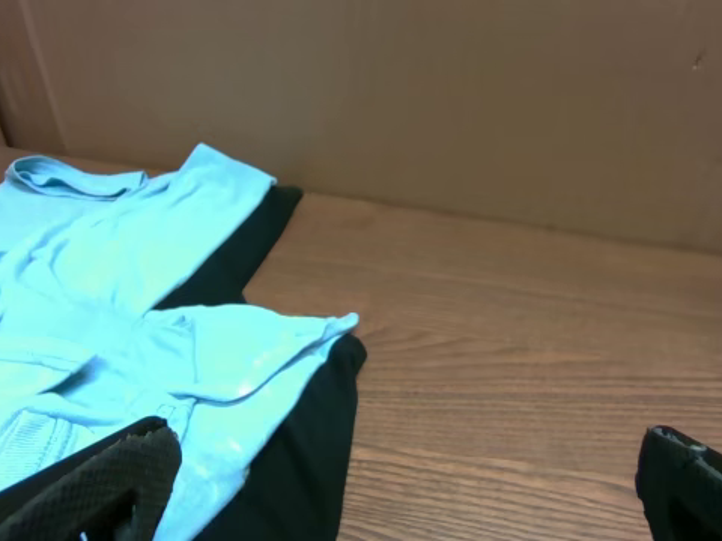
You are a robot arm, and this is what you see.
To reach the light-blue garment at pixel [44, 323], the hand has to go left.
Along where the gripper points, the separation between its tips and the light-blue garment at pixel [44, 323] is 20.1cm.
